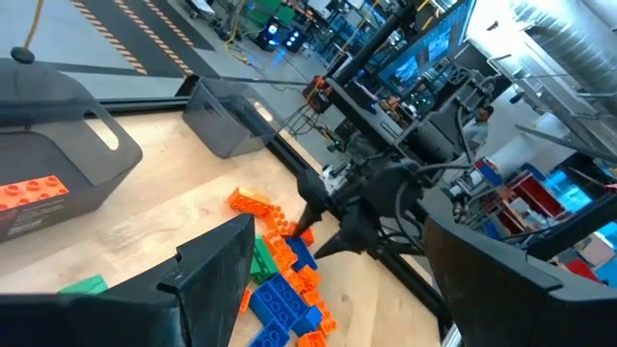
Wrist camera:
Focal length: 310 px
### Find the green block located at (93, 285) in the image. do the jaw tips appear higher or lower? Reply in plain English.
The jaw tips are higher in the image.

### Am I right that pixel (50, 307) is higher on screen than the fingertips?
No.

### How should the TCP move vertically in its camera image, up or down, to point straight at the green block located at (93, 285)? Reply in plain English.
In the camera picture, the vertical way to aim at the green block located at (93, 285) is down.

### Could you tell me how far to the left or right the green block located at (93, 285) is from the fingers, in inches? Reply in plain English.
To line the gripper up with the green block located at (93, 285), it needs to move 7.8 inches left.

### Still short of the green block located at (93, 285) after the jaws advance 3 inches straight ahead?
Yes

